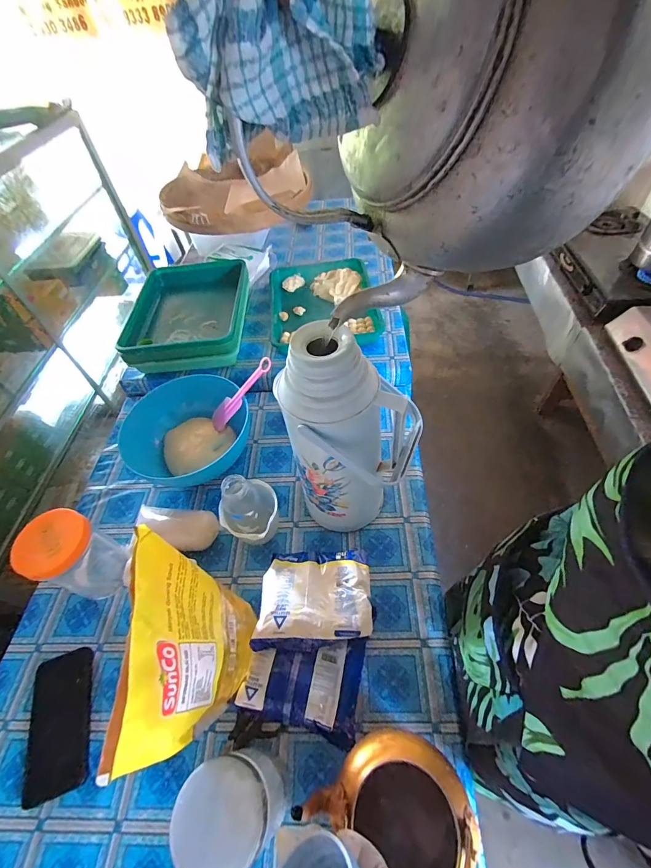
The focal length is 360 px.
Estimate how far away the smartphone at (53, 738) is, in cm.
51.0
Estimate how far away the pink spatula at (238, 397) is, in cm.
71.9
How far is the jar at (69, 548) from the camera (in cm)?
56.7
